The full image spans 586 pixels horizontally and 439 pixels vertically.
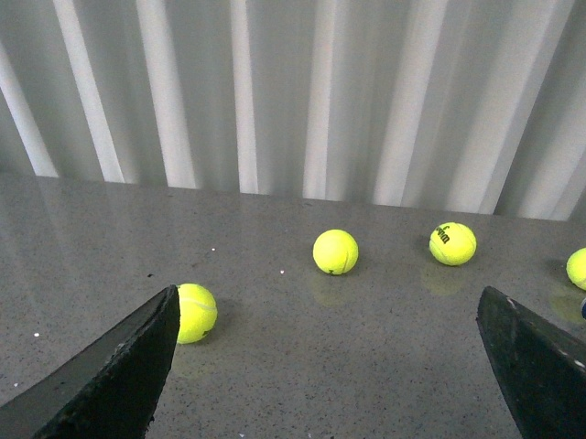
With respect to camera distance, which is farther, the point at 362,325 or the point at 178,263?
the point at 178,263

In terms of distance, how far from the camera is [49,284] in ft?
1.648

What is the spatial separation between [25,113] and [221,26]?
0.433m

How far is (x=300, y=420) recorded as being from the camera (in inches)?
13.95

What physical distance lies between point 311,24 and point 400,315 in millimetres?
481

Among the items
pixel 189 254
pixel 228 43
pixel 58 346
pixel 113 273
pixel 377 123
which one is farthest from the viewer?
pixel 377 123

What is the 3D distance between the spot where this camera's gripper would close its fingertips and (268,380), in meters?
0.326

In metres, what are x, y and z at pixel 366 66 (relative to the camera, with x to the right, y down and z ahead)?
(0.130, -0.280, 0.641)

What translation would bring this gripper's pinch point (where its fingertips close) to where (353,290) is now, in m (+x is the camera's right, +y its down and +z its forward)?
(0.079, 0.073, 0.424)

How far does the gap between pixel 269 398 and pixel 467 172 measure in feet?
1.911

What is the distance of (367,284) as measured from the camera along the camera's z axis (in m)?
0.538

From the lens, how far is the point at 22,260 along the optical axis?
54.8cm

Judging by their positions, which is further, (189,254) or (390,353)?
(189,254)

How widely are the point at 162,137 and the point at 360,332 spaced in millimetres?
536

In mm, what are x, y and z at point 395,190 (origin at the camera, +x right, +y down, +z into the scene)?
(207, -70, 740)

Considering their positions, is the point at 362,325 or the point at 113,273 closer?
the point at 362,325

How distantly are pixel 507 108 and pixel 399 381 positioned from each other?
513 mm

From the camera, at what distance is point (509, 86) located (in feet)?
2.026

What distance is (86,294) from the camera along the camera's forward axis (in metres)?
0.491

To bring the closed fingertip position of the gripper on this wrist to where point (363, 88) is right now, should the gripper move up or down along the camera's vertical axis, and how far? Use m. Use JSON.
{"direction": "up", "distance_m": 0.269}

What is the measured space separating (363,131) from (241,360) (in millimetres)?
489

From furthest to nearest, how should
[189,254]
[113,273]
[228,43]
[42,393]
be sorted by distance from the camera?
1. [228,43]
2. [189,254]
3. [113,273]
4. [42,393]

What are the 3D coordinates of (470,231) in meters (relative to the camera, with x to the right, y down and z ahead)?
(0.280, 0.011, 0.574)

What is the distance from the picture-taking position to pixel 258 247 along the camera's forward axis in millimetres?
604

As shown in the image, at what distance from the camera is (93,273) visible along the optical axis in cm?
52.9

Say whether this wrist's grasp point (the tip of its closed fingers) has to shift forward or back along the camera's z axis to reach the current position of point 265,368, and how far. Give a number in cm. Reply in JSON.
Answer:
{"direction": "forward", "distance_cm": 30.3}

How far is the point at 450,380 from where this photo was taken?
0.402 metres
